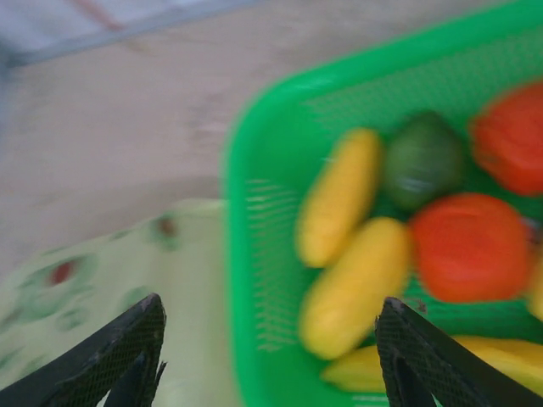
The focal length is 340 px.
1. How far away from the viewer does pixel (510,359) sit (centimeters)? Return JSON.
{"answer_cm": 21.1}
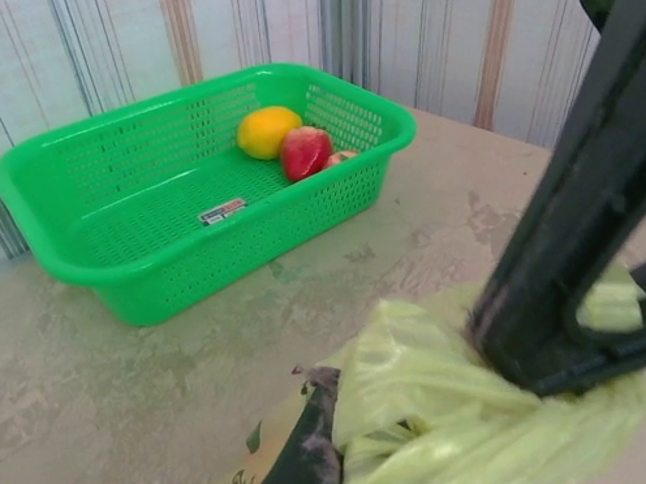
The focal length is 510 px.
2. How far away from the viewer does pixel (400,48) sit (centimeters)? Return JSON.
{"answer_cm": 78.3}
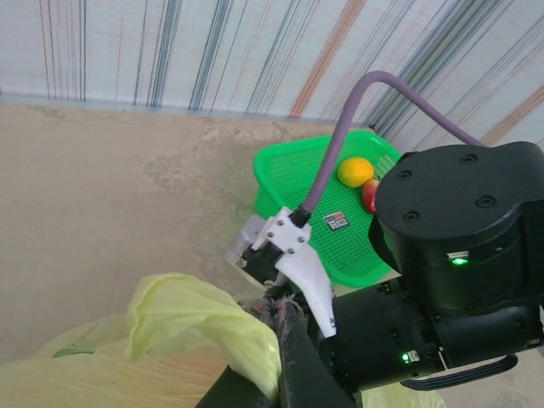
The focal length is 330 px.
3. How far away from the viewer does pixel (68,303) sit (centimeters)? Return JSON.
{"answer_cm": 37.6}
